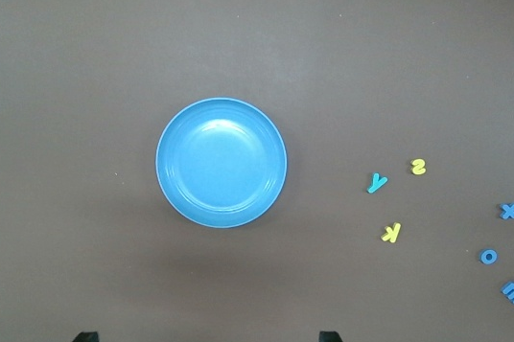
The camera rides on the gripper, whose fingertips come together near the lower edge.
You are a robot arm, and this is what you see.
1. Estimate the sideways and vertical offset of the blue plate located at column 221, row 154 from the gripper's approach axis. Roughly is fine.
left: 0.01 meters, up: 0.10 meters
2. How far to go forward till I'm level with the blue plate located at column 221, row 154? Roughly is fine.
about 0.42 meters
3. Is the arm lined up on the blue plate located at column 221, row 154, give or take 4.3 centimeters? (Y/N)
N
